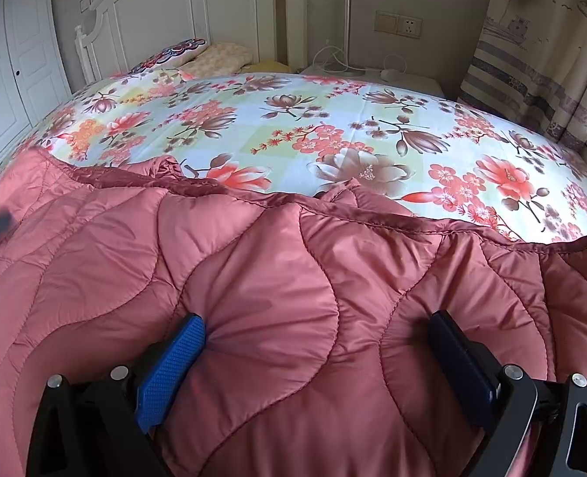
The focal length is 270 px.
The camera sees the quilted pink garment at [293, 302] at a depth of 4.0 in.
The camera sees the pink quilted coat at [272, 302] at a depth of 4.0 in.
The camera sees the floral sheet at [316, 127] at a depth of 10.7 in.
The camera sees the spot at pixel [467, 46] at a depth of 26.2 in.
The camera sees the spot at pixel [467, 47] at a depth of 26.4 in.
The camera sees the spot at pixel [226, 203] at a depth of 5.1 in.
